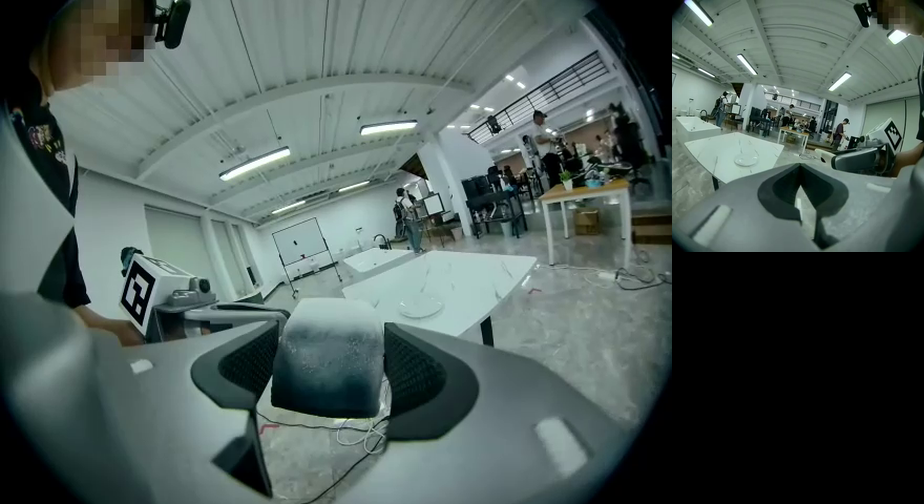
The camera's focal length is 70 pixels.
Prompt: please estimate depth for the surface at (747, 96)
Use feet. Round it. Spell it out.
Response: Thirteen feet.

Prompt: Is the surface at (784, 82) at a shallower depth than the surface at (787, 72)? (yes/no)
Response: No.

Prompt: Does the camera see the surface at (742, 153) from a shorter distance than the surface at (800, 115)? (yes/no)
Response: Yes.

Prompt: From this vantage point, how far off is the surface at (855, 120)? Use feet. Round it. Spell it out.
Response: Ten feet.

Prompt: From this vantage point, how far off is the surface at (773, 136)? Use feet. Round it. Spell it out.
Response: Thirteen feet.

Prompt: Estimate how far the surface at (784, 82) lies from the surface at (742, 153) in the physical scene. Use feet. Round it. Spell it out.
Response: Thirteen feet.

